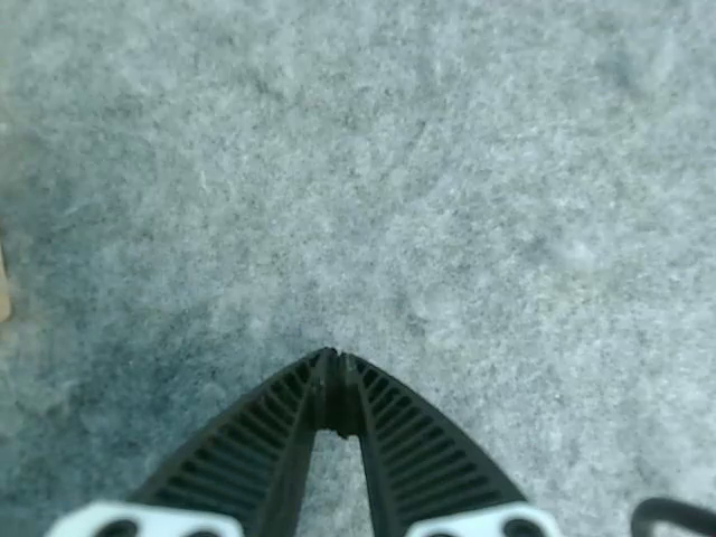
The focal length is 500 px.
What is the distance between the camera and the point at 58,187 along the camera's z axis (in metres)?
0.147

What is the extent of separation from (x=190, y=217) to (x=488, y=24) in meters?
0.104

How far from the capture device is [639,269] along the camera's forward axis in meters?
0.138

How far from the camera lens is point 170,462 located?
0.281 ft

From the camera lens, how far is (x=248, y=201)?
144 millimetres

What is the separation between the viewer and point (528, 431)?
0.132 metres

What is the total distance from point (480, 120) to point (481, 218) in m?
0.029

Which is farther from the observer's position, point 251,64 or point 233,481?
point 251,64

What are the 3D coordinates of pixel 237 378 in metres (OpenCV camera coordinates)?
(-0.036, 0.030, 0.136)

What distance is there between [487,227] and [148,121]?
103 mm

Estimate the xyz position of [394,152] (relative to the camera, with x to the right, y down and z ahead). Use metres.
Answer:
(0.007, -0.033, 0.145)

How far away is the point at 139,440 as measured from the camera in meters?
0.135

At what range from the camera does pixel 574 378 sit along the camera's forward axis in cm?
13.3

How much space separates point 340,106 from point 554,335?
88 millimetres

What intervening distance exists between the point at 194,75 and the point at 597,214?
12.3cm

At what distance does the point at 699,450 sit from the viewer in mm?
129

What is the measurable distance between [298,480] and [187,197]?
0.086 meters

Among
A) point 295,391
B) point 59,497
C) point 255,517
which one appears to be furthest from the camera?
point 59,497

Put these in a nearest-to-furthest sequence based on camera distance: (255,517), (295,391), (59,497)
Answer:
(255,517) < (295,391) < (59,497)

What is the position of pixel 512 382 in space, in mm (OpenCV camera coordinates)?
(38, 30, 134)

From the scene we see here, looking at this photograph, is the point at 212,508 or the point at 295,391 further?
the point at 295,391

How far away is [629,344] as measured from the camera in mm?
134

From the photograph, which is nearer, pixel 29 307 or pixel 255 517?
pixel 255 517
